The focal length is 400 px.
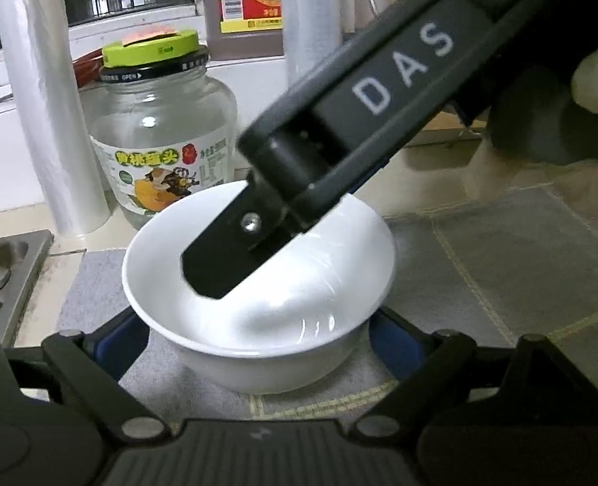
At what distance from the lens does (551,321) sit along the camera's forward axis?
0.21 metres

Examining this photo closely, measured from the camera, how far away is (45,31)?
21.6 cm

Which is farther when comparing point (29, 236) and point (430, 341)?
point (29, 236)

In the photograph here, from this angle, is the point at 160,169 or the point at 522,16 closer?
the point at 522,16

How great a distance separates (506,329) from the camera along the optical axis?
20.7cm

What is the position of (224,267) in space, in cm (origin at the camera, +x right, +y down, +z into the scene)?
(-2.0, 0.7, 10.5)

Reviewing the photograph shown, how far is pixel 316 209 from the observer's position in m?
0.06

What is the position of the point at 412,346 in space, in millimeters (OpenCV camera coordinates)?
(34, 31, 112)

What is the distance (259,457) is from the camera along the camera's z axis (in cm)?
5.4

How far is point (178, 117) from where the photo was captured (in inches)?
9.78

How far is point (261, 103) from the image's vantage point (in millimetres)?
355

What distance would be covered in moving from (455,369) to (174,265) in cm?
12.9

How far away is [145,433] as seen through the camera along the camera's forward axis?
0.06 meters

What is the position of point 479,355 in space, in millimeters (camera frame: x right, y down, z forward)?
(47, 29, 93)

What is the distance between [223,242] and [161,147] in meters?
0.17

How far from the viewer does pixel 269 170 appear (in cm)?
6.5

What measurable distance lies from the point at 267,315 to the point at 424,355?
93 mm

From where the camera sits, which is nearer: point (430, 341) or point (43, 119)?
point (430, 341)

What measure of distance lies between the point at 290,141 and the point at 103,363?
8.3 centimetres

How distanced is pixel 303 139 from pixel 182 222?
5.04 inches

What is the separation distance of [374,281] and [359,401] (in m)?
0.06

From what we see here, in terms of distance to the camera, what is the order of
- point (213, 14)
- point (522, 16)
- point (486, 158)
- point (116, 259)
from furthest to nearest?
point (213, 14)
point (116, 259)
point (486, 158)
point (522, 16)

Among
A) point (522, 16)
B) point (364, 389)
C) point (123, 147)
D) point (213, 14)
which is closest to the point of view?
point (522, 16)
